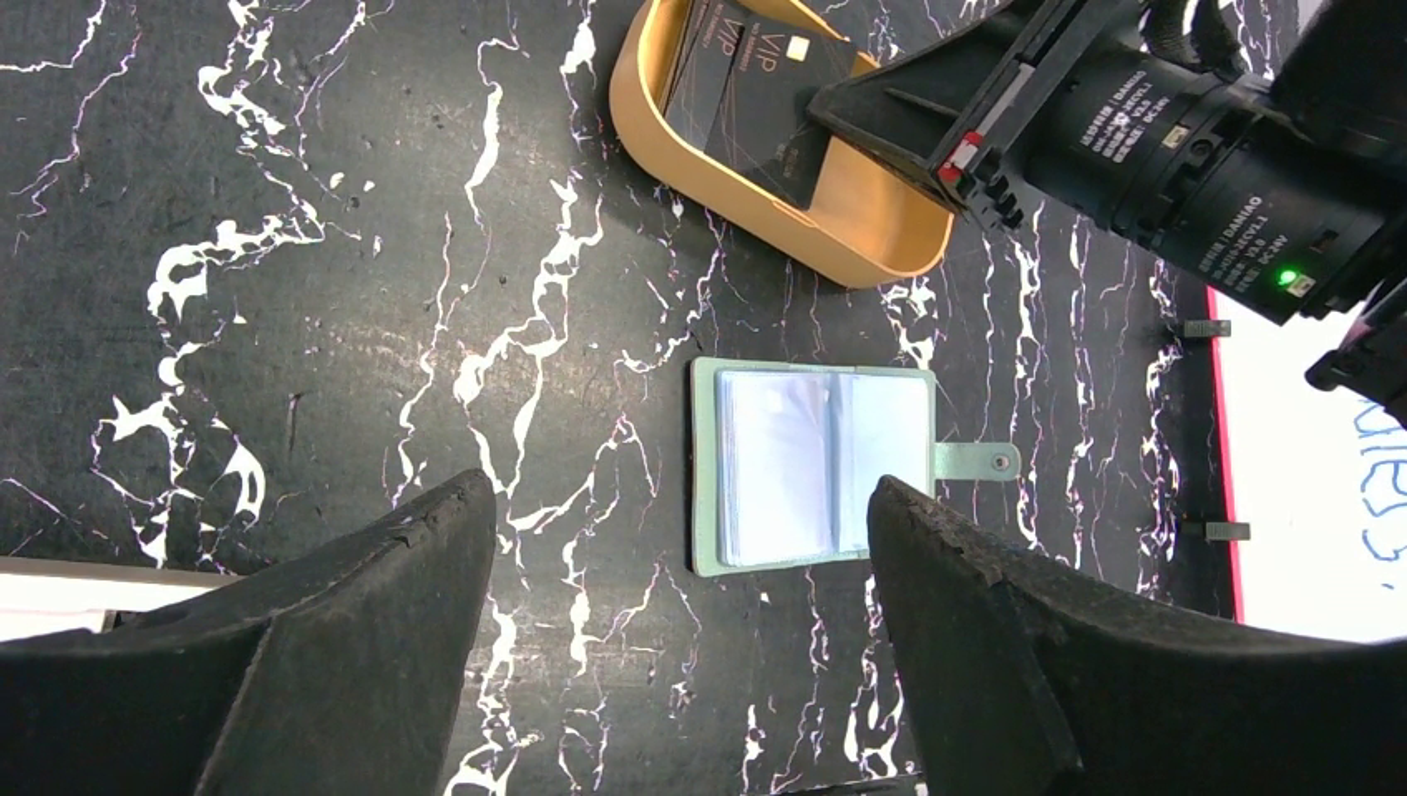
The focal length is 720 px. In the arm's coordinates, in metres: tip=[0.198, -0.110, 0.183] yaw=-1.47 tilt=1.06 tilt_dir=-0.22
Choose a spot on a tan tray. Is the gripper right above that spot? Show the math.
Tan tray: at (871, 231)
Spot straight below the gripper: (482, 483)
Offset right in the image ~ 0.210 m
Offset up in the image ~ 0.142 m
Image right, in the arm's axes = (cos(yaw), sin(yaw)) = (cos(-1.47), sin(-1.47)) = (0.101, -0.995)
Image up, in the arm's axes = (-sin(yaw), cos(yaw)) = (0.995, 0.101)
Move = offset right * image right + offset up * image up = 0.210 * (0.101, -0.995) + 0.142 * (0.995, 0.101) = (0.163, -0.195) m
New position = tip + move = (0.198, -0.110) + (0.163, -0.195) = (0.361, -0.305) m
Length of the move = sqrt(0.163**2 + (-0.195)**2) = 0.254 m
Lined up (within 0.02 m)? 0.254 >= 0.02, so no
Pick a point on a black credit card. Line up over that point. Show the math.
Black credit card: at (769, 141)
Spot straight below the gripper: (482, 483)
Offset right in the image ~ 0.118 m
Offset up in the image ~ 0.159 m
Image right, in the arm's axes = (cos(yaw), sin(yaw)) = (cos(-1.47), sin(-1.47)) = (0.101, -0.995)
Image up, in the arm's axes = (-sin(yaw), cos(yaw)) = (0.995, 0.101)
Move = offset right * image right + offset up * image up = 0.118 * (0.101, -0.995) + 0.159 * (0.995, 0.101) = (0.170, -0.101) m
New position = tip + move = (0.198, -0.110) + (0.170, -0.101) = (0.368, -0.211) m
Length of the move = sqrt(0.170**2 + (-0.101)**2) = 0.198 m
Already lined up (within 0.02 m)? 0.198 >= 0.02, so no
